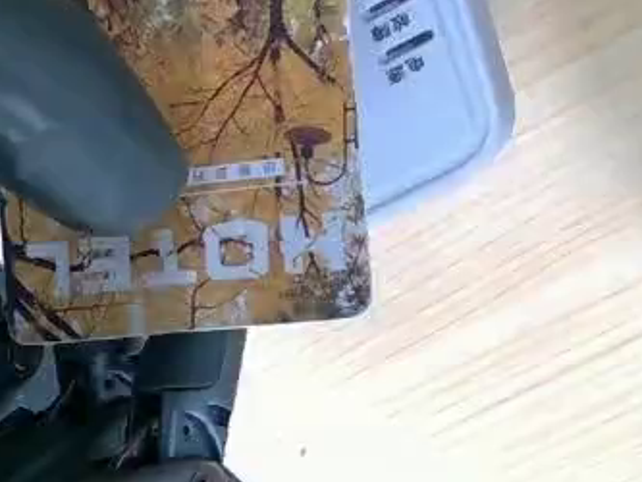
proximity winner the white-grey card sensor near <434, 33> vs pixel <509, 359> = white-grey card sensor near <434, 33>
camera range to pixel <455, 145> (mm) = 158
farther item, pixel <457, 369> vs pixel <35, 257> = pixel <457, 369>
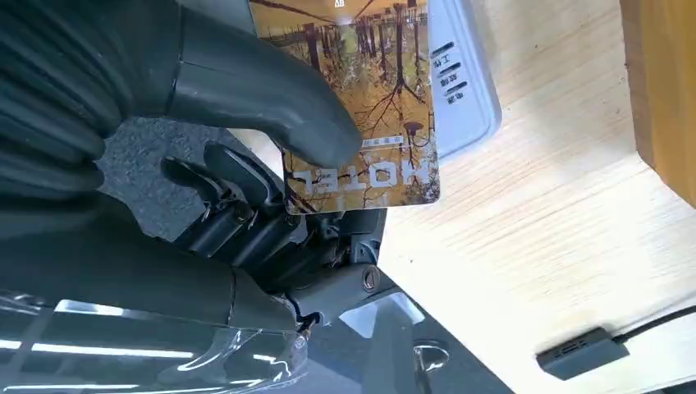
proximity winner the white flat card sensor near <469, 91> vs the brown glossy hotel key card near <362, 107> = brown glossy hotel key card
camera range to pixel <428, 298> (mm) = 289
farther item, pixel <668, 359> vs pixel <384, 260> = pixel <668, 359>
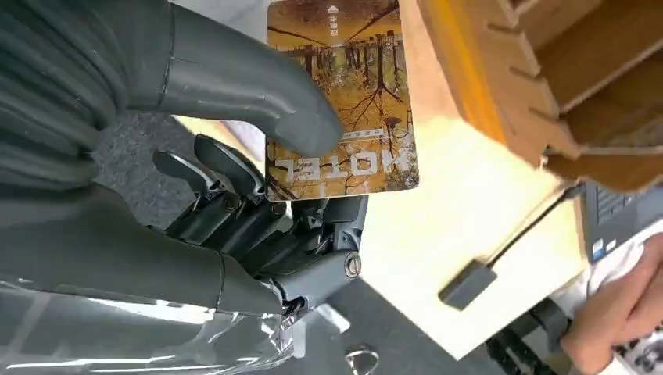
proximity winner pixel <378, 102> vs pixel <477, 76> = pixel <378, 102>
camera range to pixel <306, 179> (mm) = 121
farther item, pixel <442, 60> vs pixel <507, 117> = pixel <442, 60>
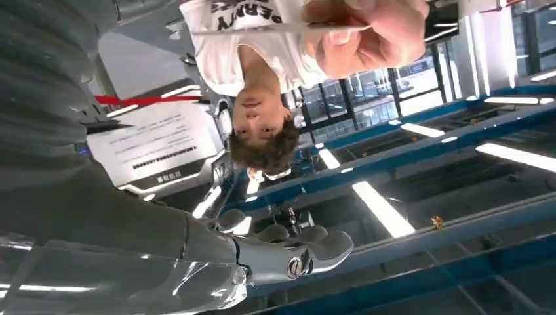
camera range to pixel <381, 296> (mm) = 2103
farther item, pixel <463, 224> vs pixel <256, 207> = pixel <256, 207>
